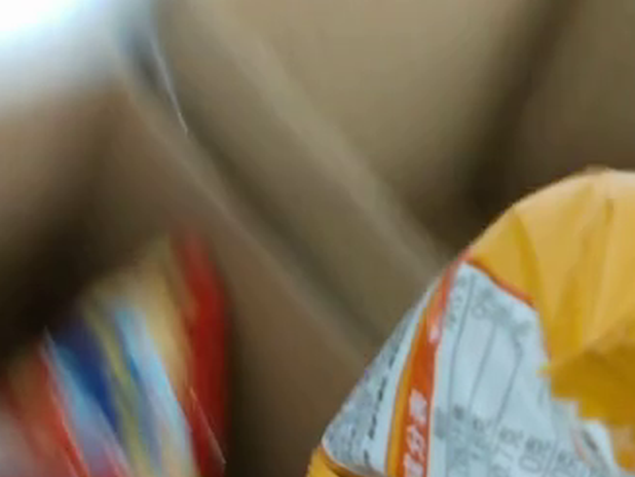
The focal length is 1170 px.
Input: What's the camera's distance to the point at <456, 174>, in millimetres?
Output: around 676 mm
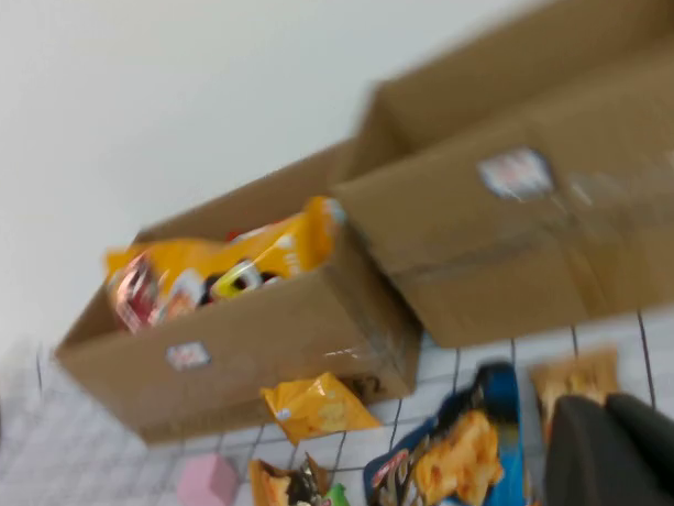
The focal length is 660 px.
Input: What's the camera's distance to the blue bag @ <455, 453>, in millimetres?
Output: around 420 mm
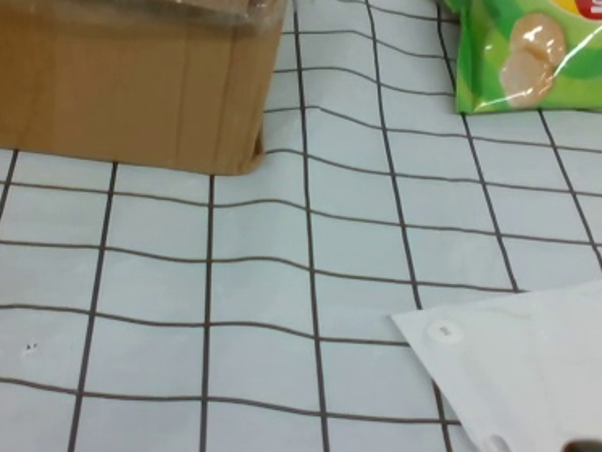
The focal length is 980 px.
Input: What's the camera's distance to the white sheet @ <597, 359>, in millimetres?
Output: around 439 mm
